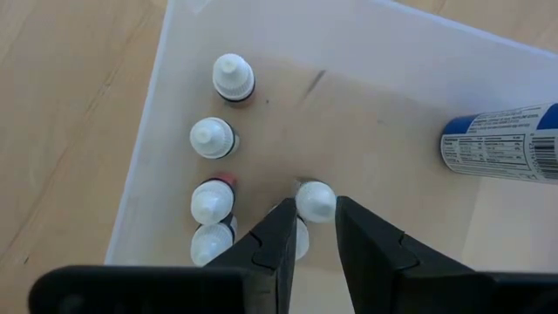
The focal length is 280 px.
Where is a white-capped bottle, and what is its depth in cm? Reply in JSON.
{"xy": [214, 138], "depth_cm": 11.2}
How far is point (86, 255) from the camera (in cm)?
14.9
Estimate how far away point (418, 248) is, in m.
0.065
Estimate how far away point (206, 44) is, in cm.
15.2
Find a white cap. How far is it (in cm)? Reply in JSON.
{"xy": [233, 74], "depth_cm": 11.1}
